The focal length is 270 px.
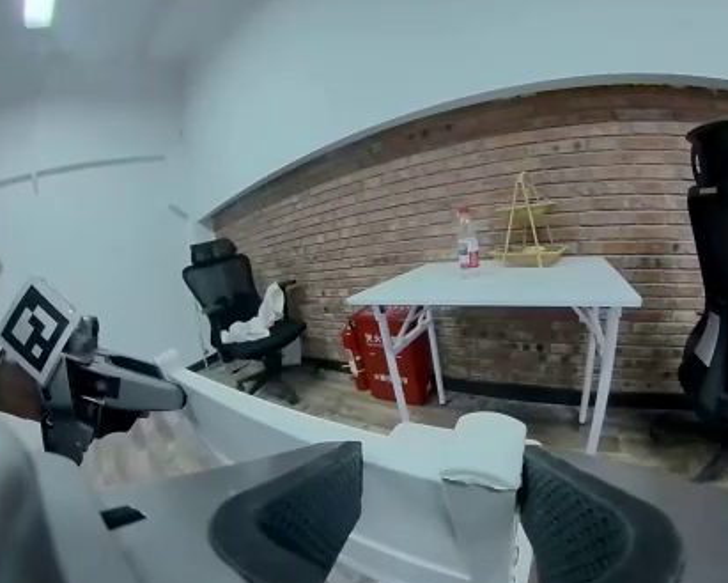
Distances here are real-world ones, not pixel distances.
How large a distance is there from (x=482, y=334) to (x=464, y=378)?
0.30 metres

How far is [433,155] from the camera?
1.15 m

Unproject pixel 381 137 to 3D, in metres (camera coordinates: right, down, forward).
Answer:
(0.058, -0.777, 1.289)

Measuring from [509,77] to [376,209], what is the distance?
0.87 meters

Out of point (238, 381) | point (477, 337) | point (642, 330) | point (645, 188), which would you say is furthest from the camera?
point (238, 381)

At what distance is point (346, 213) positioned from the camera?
155.1 centimetres

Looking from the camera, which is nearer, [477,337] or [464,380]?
[477,337]

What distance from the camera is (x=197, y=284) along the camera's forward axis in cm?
183.0

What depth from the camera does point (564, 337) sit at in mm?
952

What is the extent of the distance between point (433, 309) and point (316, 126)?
45.13 inches

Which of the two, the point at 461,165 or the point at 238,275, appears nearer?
the point at 461,165

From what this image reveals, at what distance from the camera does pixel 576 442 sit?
78.5 cm

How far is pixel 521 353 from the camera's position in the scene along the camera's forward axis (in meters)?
1.10

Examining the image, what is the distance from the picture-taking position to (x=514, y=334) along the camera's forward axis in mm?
1100

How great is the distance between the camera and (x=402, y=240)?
1.36m

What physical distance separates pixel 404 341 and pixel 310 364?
1307 mm

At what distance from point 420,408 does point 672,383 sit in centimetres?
127.3

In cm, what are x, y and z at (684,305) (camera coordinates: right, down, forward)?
(123.5, 2.2, 58.1)

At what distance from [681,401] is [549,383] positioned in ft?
2.22

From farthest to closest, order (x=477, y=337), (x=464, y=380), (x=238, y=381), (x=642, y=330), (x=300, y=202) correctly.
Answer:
(x=238, y=381) → (x=300, y=202) → (x=464, y=380) → (x=477, y=337) → (x=642, y=330)

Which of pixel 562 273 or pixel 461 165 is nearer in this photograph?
pixel 562 273

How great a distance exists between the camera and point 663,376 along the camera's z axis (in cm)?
66.9

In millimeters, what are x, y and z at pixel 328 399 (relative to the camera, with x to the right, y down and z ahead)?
(-242, 670, 1647)
